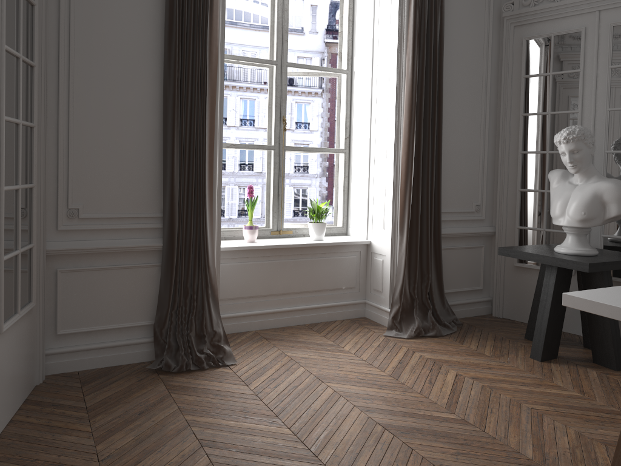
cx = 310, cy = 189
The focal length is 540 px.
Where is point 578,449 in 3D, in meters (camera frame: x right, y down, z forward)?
(1.28, 1.24, 2.55)

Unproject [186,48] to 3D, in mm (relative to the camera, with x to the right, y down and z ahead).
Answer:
(-826, -936, 3571)

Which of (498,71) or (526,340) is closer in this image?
(526,340)

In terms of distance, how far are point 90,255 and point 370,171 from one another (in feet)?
7.98

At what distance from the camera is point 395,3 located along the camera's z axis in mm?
4451

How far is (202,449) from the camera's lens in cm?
247

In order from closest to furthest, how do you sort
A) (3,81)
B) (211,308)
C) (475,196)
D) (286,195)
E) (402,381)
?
(3,81) → (402,381) → (211,308) → (475,196) → (286,195)

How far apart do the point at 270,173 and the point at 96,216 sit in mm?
1766

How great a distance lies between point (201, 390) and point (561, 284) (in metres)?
2.57

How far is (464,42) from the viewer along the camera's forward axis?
476 cm

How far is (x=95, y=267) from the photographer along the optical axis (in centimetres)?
340

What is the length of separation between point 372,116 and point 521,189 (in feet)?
4.81

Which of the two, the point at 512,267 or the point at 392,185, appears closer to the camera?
the point at 392,185

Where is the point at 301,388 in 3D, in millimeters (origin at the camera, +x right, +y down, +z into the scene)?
(-52, 1182, 3194)

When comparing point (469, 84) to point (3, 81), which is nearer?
point (3, 81)

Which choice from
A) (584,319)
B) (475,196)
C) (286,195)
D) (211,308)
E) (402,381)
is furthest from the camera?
(286,195)

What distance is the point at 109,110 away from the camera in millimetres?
3415

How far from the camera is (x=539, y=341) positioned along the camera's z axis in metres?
3.79

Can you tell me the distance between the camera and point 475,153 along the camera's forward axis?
16.0 feet

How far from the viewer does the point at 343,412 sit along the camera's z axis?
9.45 feet

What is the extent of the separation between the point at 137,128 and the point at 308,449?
2.20 meters

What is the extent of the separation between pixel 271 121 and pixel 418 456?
3090 millimetres

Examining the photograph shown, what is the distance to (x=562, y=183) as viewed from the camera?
3977mm
